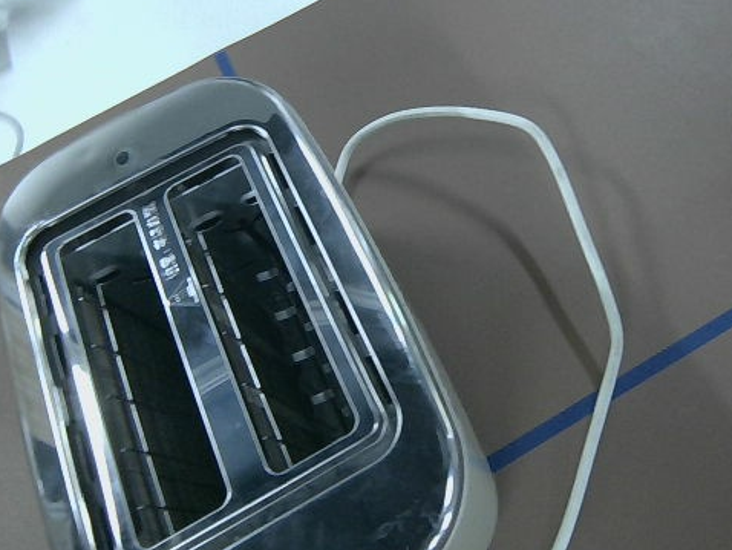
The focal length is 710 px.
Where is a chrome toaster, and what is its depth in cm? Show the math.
Pixel: (244, 420)
Opposite edges: (22, 410), (409, 313)
Size in pixels = √((409 - 22)² + (410 - 313)²) = 399 px
Real size ≈ 16.3 cm
Distance = focal length · real size / size in pixels = 710 · 16.3 / 399 = 29.0 cm
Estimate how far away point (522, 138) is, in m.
0.523
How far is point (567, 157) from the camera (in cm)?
51.2
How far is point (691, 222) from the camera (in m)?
0.477
